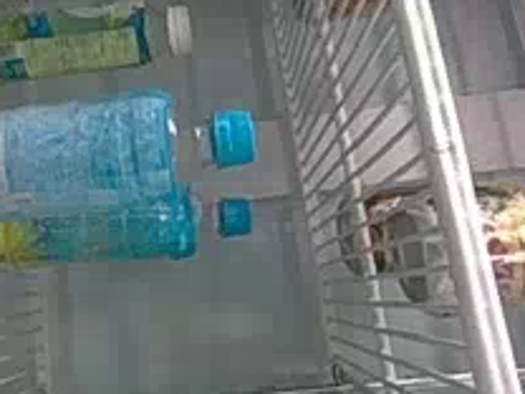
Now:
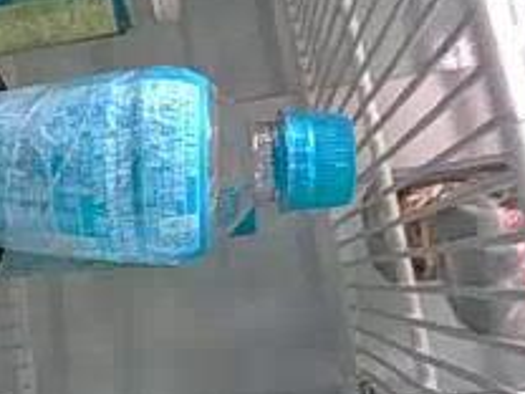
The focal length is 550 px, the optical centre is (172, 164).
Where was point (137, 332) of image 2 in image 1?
[140, 322]
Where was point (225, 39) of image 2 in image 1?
[223, 69]
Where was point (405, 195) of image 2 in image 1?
[371, 205]
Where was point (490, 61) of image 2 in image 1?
[422, 112]
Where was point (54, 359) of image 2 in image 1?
[65, 345]
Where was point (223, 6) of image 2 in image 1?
[221, 40]
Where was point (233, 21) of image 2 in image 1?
[230, 54]
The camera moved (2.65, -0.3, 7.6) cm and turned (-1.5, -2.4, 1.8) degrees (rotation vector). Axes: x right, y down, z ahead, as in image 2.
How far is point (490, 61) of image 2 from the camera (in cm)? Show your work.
Same point in image 1: (422, 112)
Lens distortion: small
Corrected for the turn = (422, 112) rotated by (1.5, 2.4, -1.8) degrees = (449, 88)
Parallax in x = 449 - 490 = -41 px
Pixels from centre = 449 - 172 = 277 px
Depth = (focal length * move right - pixels from centre * move ahead) / parallax = (550 * 2.65 - 277 * 7.6) / (-41) = (1457.5 - 2105.2) / (-41) = -647.7 / (-41) = 15.8 cm
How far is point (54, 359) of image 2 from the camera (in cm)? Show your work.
Same point in image 1: (65, 345)
Lens distortion: small
Corrected for the turn = (65, 345) rotated by (1.5, 2.4, -1.8) degrees = (95, 331)
Parallax in x = 95 - 54 = 41 px
Pixels from centre = 95 - 172 = -77 px
Depth = (focal length * move right - pixels from centre * move ahead) / parallax = (550 * 2.65 - (-77) * 7.6) / 41 = (1457.5 - (-585.2)) / 41 = 2042.7 / 41 = 49.8 cm
